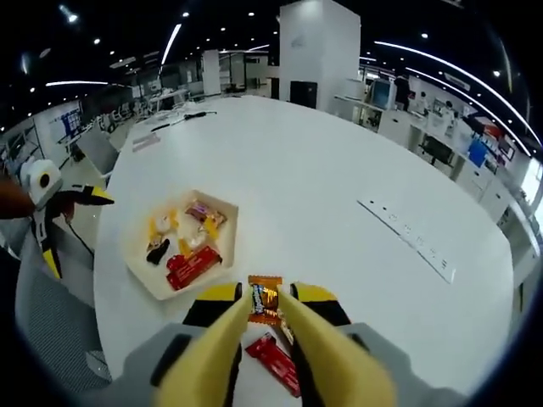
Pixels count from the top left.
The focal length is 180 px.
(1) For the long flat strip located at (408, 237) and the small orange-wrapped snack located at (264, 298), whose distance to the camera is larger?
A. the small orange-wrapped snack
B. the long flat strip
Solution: B
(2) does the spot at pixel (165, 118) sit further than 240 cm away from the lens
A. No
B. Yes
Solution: A
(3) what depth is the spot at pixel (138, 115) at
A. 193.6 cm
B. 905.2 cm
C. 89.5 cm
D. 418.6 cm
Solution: D
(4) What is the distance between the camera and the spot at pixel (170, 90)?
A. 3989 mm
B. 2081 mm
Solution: A
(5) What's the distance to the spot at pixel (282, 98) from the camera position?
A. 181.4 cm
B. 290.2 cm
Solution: B
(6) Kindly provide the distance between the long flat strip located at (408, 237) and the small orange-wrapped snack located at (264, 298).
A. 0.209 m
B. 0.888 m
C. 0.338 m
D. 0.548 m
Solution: C
